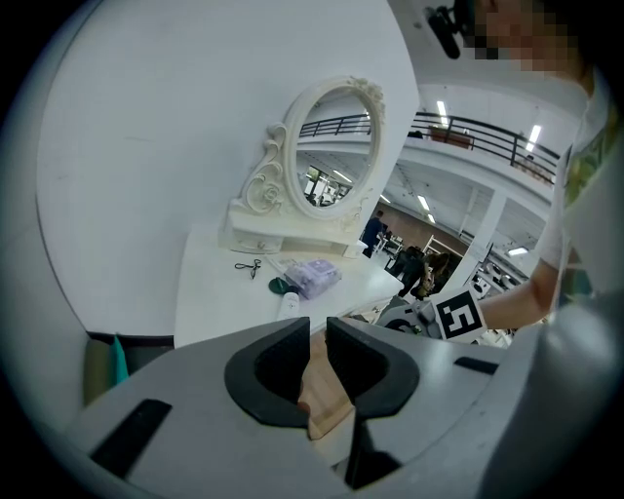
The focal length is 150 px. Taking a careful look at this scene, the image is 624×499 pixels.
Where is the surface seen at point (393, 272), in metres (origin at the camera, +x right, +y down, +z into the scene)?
(1.437, 0.449, 2.472)

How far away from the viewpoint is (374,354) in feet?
0.204

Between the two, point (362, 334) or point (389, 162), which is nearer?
point (362, 334)

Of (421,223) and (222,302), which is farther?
(421,223)

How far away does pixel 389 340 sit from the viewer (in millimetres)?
70

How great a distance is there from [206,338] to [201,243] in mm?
308

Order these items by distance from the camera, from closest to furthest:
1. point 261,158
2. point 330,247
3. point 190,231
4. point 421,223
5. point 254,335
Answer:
point 254,335 < point 190,231 < point 261,158 < point 330,247 < point 421,223

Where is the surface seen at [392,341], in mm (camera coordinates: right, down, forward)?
(44, 53, 68)

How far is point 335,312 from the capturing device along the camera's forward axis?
1.222 ft

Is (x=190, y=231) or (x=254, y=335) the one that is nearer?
(x=254, y=335)

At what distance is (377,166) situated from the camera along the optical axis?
0.713 m

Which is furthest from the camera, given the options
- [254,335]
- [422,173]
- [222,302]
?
[422,173]

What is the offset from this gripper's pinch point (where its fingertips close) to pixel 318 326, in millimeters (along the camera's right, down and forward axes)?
(1, 126, 198)

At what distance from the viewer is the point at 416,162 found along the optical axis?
216.4 cm

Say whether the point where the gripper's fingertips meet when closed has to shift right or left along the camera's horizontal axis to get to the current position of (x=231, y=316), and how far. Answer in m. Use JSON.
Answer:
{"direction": "left", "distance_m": 0.163}

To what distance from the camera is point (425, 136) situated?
213.0 centimetres

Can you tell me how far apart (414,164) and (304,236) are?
307.0 centimetres

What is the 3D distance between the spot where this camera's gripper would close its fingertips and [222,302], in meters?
0.246

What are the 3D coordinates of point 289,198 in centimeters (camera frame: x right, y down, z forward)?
(-10.0, -19.5, 55.8)

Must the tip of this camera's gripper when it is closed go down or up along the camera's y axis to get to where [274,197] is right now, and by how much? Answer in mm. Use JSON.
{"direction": "up", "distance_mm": 237}

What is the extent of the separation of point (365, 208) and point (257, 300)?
77.9 cm

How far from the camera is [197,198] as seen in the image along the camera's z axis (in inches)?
15.90

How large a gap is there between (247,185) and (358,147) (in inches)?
142.55

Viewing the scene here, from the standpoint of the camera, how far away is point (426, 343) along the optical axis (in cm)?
6.1

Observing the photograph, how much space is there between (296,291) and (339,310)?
0.138 meters

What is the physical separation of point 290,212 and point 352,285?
0.382 metres

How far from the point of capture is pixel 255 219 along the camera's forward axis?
486 millimetres
